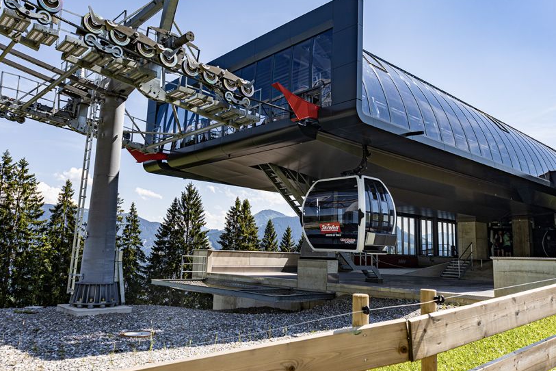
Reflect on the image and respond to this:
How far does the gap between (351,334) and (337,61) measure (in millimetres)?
15049

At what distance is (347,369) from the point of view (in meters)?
2.44

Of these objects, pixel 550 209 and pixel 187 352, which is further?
pixel 550 209

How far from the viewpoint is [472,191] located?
28.5 metres

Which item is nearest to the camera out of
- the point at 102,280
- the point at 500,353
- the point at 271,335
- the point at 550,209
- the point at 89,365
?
the point at 500,353

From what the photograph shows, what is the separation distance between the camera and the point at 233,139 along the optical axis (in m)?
19.9

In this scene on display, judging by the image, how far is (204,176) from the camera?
2783 centimetres

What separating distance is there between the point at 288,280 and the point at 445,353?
1254cm

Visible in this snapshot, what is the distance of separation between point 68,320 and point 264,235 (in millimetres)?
61971

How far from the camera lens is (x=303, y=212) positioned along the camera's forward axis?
660 inches

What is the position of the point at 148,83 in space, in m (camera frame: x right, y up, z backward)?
(-3.62, 2.83, -12.49)

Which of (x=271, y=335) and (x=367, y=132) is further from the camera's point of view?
(x=367, y=132)

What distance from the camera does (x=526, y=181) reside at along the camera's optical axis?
2716cm

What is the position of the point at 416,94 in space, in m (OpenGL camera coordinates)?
(6.42, 4.23, -20.70)

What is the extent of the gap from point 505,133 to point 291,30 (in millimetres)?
16942

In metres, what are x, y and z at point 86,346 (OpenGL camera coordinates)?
(-4.25, -3.56, -10.02)

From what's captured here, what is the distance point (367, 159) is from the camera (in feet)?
68.1

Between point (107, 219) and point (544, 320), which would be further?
point (107, 219)

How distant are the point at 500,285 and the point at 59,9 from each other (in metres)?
14.5

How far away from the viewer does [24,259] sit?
4835 centimetres

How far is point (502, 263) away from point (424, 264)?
2693 centimetres

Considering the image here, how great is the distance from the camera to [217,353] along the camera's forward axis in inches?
82.2

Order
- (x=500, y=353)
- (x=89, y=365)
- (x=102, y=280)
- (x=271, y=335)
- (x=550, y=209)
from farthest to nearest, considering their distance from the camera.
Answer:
1. (x=550, y=209)
2. (x=102, y=280)
3. (x=271, y=335)
4. (x=89, y=365)
5. (x=500, y=353)
